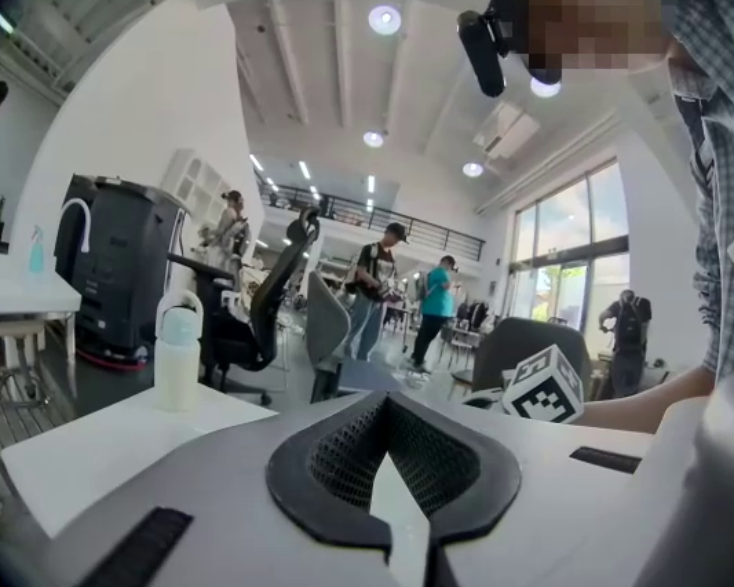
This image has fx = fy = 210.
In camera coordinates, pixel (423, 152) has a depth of 5.51 meters.
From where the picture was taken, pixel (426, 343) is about 2.62 meters away.
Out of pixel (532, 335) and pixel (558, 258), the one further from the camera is pixel (558, 258).
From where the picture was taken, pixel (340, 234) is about 5.67 meters away.
